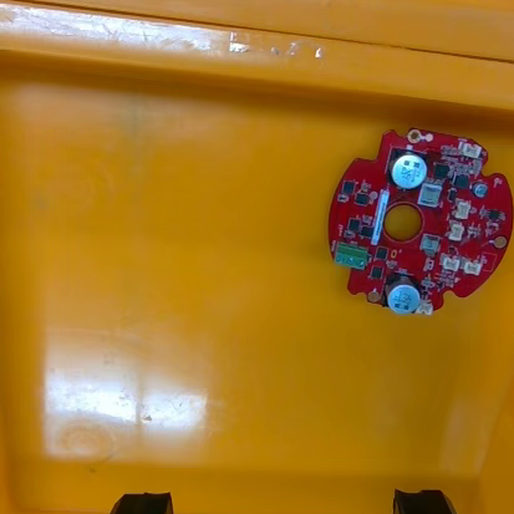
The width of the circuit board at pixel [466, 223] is 9.1 cm.
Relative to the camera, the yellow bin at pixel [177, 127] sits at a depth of 23.3 cm.
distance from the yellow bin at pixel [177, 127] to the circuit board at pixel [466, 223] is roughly 14.9 cm
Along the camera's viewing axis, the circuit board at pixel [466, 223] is 24.3 cm out.
